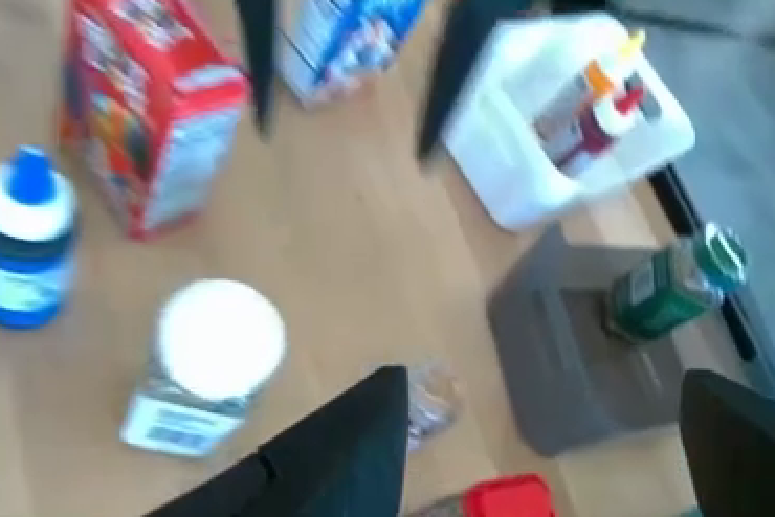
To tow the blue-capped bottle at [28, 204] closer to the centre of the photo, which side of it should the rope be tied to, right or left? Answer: Right
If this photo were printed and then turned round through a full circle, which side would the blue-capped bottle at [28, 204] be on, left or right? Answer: Left
